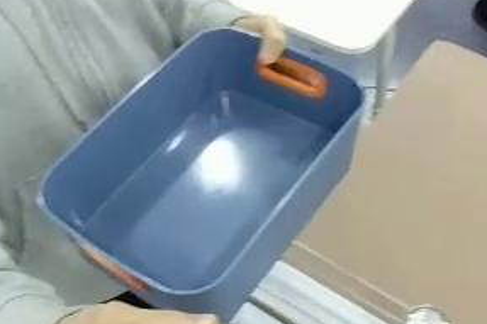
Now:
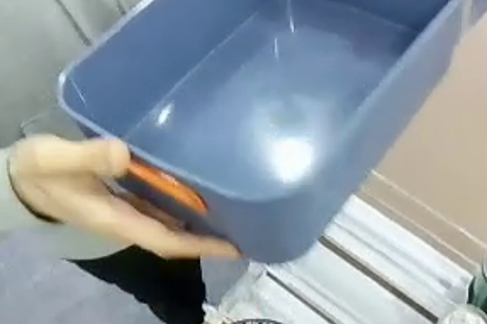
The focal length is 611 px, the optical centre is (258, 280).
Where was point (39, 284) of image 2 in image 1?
out of view
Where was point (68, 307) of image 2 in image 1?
out of view
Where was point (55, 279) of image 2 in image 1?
out of view
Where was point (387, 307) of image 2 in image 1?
out of view
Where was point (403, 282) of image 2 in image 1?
out of view
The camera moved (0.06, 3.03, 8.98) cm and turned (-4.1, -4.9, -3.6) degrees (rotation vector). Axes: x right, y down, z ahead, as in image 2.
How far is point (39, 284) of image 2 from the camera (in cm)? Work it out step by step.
Same point in image 1: out of view, so can't triangulate
Depth ≈ 177.6 cm
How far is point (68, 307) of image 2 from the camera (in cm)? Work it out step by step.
Same point in image 1: out of view, so can't triangulate
Depth ≈ 173.6 cm
